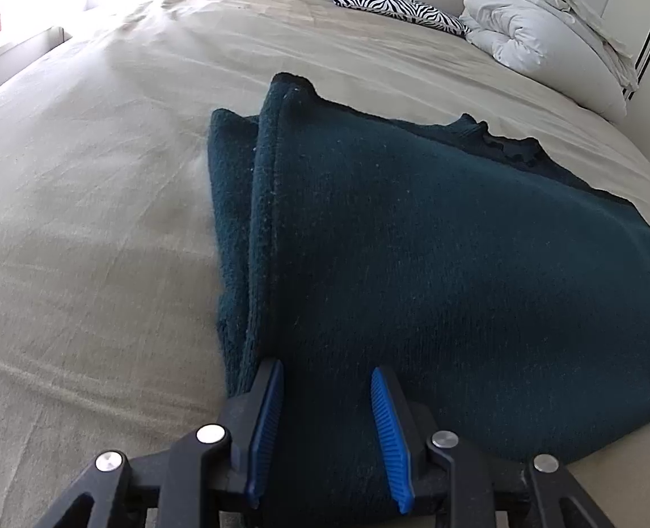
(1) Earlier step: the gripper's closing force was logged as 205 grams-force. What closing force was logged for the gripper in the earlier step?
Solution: 205 grams-force
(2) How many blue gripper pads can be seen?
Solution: Two
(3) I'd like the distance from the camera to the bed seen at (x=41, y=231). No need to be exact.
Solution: 121 mm
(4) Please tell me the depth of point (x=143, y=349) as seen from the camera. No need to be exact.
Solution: 102 mm
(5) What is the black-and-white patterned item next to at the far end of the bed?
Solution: It is next to the puffy white bedding.
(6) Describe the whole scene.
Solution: A folded dark teal piece of fabric, which looks like a garment, lies on a bed with a beige sheet. A black gripper with blue pads reaches in from the bottom of the view. White bedding and a black-and-white patterned item are in the background.
